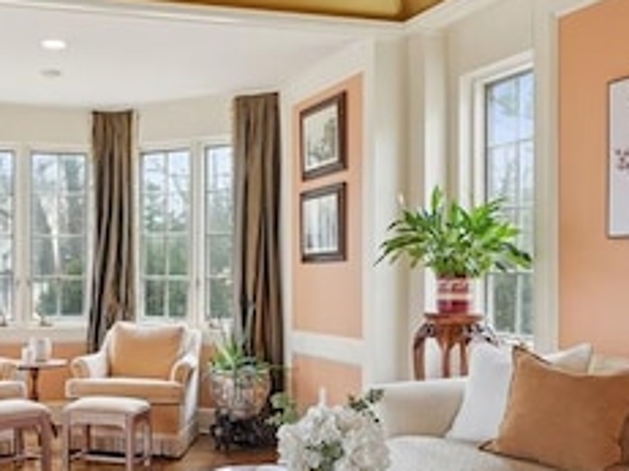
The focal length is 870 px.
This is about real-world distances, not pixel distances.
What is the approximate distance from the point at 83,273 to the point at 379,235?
284 cm

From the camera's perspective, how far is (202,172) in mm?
6812

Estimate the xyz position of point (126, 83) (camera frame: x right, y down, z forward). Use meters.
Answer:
(-1.32, -1.05, 6.02)

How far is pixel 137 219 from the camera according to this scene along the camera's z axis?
680 centimetres

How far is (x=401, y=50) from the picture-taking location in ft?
17.0

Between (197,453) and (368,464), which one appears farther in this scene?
(197,453)

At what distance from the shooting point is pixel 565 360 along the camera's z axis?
3.63 m

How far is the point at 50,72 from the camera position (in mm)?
5603

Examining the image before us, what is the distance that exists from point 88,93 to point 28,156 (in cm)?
83

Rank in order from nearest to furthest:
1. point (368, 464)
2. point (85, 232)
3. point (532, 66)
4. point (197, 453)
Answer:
point (368, 464)
point (532, 66)
point (197, 453)
point (85, 232)

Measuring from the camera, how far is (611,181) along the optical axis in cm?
398

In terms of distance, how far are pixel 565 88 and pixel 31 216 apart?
4.21 meters

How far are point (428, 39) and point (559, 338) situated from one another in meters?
1.83

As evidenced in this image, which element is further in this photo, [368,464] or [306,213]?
[306,213]

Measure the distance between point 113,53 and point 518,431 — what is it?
3282 mm

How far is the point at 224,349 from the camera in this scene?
601 centimetres

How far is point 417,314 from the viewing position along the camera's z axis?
502 centimetres

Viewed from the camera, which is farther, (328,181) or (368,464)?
(328,181)

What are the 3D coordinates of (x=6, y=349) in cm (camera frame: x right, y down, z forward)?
(-238, 88, 640)

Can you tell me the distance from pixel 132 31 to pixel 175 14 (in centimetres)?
35

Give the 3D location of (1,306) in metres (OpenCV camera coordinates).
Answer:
(-2.48, 0.55, 6.58)

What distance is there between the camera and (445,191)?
5012 mm

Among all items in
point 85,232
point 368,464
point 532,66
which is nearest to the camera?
point 368,464
